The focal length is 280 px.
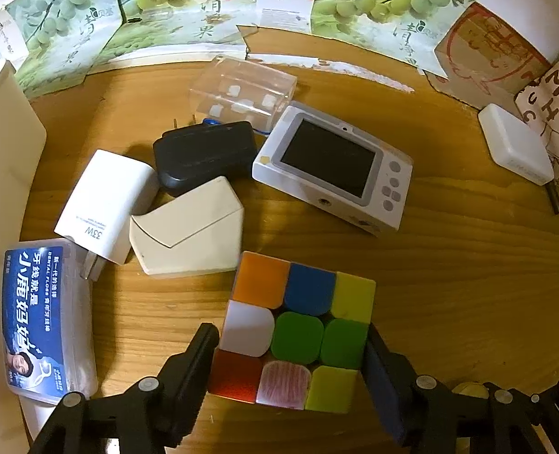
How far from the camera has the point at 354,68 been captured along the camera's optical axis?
0.221m

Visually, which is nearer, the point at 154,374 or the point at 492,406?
the point at 492,406

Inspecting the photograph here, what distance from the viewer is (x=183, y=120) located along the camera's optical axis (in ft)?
0.589

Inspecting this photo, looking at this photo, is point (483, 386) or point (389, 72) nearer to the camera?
point (483, 386)

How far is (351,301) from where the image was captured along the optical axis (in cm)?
9.9

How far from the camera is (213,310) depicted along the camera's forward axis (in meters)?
0.144

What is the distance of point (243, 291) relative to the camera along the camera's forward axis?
94 millimetres

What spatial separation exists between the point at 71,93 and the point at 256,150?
195 millimetres

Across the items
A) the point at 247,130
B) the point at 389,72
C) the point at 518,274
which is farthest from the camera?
the point at 389,72

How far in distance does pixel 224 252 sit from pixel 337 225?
7.2 centimetres

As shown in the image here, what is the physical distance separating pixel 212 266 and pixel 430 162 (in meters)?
0.182

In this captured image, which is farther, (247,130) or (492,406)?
(247,130)

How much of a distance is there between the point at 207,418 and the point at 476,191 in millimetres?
264

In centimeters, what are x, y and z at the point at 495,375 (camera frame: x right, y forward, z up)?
(17.5, 15.0, -11.4)

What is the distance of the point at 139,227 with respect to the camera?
0.128 m

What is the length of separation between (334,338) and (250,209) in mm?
95

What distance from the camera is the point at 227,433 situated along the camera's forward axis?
122 millimetres

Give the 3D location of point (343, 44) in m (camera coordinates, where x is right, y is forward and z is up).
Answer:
(0.062, 0.232, 0.186)

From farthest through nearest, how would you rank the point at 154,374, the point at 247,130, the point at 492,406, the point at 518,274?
1. the point at 518,274
2. the point at 247,130
3. the point at 154,374
4. the point at 492,406

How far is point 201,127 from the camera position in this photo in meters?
0.152

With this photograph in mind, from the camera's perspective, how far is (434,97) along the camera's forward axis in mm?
228

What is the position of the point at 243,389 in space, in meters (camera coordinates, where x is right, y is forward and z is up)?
(-0.013, 0.084, -0.056)

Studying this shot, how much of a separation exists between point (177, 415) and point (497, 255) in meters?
0.248
